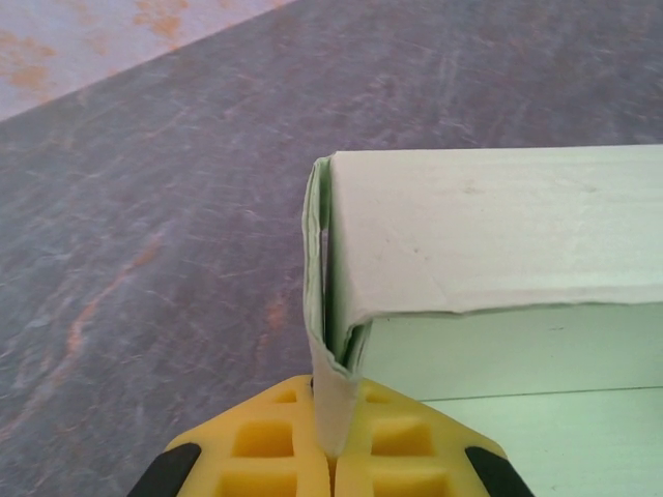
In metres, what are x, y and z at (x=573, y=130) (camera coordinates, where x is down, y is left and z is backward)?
(-0.090, -0.188, -0.307)

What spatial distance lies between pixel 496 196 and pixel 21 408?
0.799 ft

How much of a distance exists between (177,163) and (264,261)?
0.13 m

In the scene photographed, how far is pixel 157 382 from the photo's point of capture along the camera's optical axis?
20.7cm

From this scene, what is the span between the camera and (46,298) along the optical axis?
24.4 cm

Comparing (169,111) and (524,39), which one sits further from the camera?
(524,39)

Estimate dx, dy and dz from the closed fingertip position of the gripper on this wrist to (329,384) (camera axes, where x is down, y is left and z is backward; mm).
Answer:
(-15, 1, 34)

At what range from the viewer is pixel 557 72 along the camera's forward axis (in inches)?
14.15

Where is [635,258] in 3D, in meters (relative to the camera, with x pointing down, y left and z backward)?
(0.001, -0.045, -0.058)

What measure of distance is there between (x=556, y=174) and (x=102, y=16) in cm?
46.1

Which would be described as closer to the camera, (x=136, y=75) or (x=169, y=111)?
(x=169, y=111)

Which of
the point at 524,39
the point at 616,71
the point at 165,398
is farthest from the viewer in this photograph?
the point at 524,39

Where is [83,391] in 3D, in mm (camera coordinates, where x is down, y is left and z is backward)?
(73, 124, -206)

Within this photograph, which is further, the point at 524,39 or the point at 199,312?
the point at 524,39

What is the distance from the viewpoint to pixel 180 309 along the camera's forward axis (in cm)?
23.3

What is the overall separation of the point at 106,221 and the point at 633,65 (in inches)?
17.87

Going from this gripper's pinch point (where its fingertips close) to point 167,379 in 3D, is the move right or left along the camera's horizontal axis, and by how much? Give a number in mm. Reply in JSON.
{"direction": "left", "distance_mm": 83}

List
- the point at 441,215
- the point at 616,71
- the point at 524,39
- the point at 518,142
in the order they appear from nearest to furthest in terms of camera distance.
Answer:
the point at 441,215
the point at 518,142
the point at 616,71
the point at 524,39

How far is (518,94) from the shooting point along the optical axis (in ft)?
1.12

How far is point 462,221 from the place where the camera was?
65mm

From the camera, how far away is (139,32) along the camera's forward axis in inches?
16.43

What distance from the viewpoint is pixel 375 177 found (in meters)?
0.07

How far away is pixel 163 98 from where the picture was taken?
380 millimetres

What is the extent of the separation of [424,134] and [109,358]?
0.26 metres

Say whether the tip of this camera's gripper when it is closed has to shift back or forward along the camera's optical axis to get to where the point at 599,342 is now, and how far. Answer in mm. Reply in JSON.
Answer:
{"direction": "forward", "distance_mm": 26}

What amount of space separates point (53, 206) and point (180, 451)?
302 millimetres

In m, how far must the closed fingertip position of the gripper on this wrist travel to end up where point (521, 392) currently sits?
0.09
